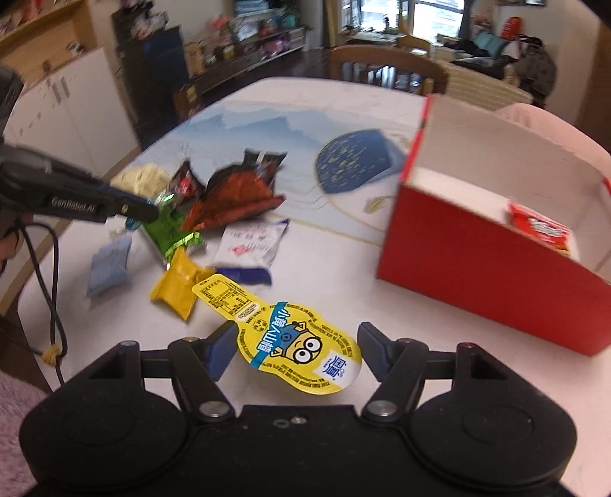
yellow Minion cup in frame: YES.
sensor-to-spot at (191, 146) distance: 42.9 cm.
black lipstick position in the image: Black lipstick not found.
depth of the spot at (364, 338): 12.6 cm.
